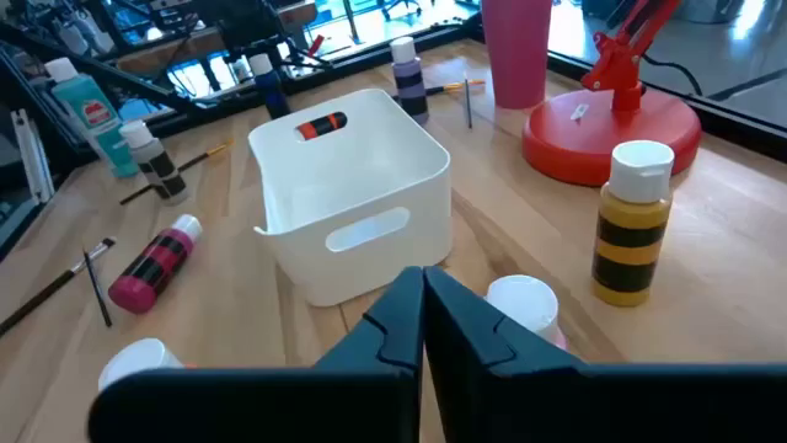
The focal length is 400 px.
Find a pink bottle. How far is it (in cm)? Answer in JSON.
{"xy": [514, 17], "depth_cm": 41.7}
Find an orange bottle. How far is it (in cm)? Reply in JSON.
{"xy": [635, 191], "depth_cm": 19.7}
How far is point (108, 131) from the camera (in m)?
0.543
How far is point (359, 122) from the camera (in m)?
0.414
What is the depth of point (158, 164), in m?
0.451
